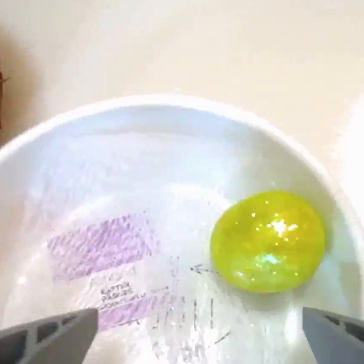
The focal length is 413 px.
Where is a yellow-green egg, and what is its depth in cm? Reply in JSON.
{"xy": [265, 242], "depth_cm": 13.2}
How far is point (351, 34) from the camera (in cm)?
26.3
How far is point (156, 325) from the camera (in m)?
0.153
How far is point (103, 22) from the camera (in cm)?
26.7
